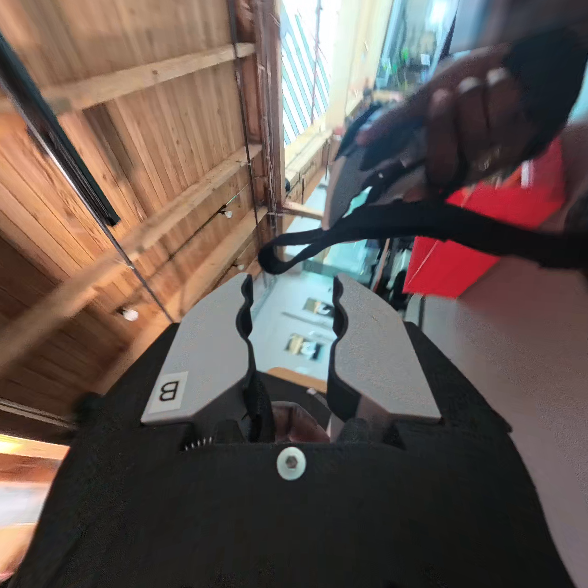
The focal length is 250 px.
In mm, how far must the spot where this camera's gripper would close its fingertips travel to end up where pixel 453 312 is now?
491

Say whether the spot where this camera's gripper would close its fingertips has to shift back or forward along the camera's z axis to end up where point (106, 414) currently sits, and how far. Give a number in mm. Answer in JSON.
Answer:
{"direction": "back", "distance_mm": 81}

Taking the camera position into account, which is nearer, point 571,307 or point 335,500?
point 335,500

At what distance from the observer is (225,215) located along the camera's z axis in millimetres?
4088

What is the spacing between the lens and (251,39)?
10.967ft

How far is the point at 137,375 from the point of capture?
0.236 ft

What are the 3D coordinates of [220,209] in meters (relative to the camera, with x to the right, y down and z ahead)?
(-1.256, -1.428, 4.190)

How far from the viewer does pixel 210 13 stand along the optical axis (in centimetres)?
283.8

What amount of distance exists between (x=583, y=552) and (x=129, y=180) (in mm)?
3400

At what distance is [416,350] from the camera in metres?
0.08

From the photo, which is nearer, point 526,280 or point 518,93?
point 518,93

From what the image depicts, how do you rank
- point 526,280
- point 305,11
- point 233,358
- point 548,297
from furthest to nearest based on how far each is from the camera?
point 305,11
point 526,280
point 548,297
point 233,358

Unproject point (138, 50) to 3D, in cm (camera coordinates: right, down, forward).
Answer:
(-143.9, -225.9, 228.5)

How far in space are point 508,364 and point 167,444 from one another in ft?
1.25

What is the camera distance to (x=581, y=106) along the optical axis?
1.038ft

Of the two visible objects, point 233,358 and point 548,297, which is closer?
point 233,358

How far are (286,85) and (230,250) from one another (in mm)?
3508

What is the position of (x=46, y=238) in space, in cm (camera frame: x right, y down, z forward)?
(-209.4, -46.7, 208.4)

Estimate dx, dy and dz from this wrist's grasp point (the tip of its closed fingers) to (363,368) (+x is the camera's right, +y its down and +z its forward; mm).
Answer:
(21, 32, -70)

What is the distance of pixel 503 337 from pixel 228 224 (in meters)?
4.70

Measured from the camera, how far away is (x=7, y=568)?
251.6cm

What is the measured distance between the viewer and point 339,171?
16.7 cm

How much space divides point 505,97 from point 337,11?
6949 mm

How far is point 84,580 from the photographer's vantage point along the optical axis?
37mm

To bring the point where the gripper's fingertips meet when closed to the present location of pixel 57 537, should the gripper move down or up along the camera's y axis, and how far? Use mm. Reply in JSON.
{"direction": "down", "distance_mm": 52}

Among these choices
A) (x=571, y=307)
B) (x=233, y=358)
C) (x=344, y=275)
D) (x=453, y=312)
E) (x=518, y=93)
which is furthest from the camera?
(x=453, y=312)

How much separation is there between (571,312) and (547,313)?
0.03 metres
